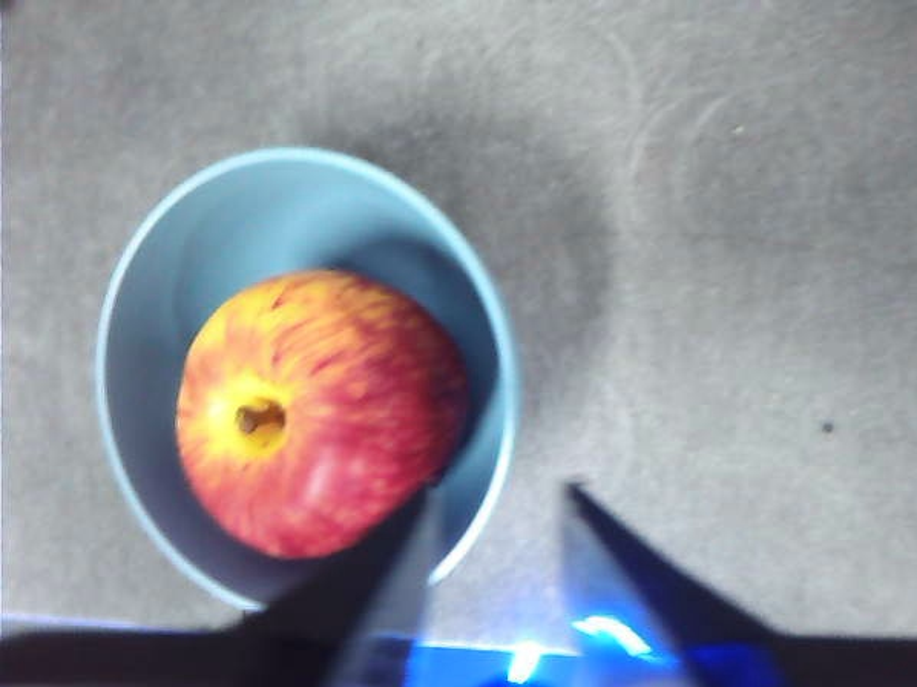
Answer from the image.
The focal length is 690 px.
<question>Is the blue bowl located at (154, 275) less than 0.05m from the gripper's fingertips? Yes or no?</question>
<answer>No.</answer>
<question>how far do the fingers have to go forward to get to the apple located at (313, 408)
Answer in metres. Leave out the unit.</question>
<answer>0.032</answer>
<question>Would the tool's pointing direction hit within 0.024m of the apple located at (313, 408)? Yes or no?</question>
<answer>No.</answer>
